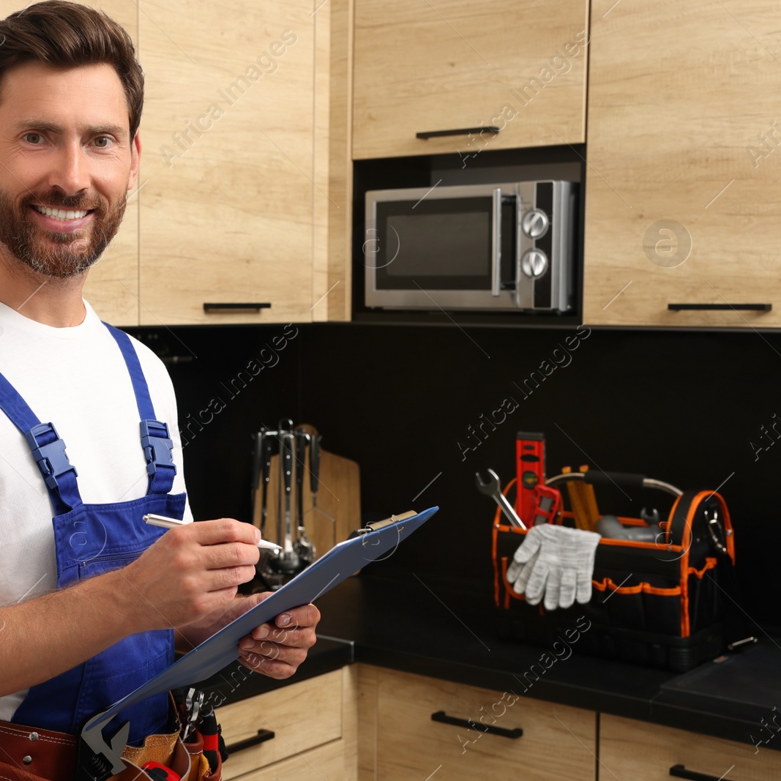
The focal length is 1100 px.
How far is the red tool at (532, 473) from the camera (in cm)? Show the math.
Edge pixels: (530, 432), (530, 526)
True span across the view ~ 18.0 cm
Span in pixels = 526 - 432 = 94 px
Distance = focal length * true span / span in pixels = 1100 * 18.0 / 94 = 210.6 cm
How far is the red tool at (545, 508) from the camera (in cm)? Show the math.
Edge pixels: (545, 484), (541, 524)
True span across the view ~ 7.5 cm
Span in pixels = sqrt((545 - 541)**2 + (524 - 484)**2) = 40 px
Distance = focal length * true span / span in pixels = 1100 * 7.5 / 40 = 206.2 cm
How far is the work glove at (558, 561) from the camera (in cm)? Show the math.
Edge pixels: (507, 568), (593, 568)
True span across the view ~ 15.3 cm
Span in pixels = 593 - 507 = 86 px
Distance = focal length * true span / span in pixels = 1100 * 15.3 / 86 = 195.7 cm
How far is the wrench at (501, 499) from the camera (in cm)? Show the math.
Edge pixels: (488, 468), (524, 529)
True span across the view ~ 13.3 cm
Span in pixels = sqrt((524 - 488)**2 + (529 - 468)**2) = 71 px
Distance = focal length * true span / span in pixels = 1100 * 13.3 / 71 = 206.1 cm
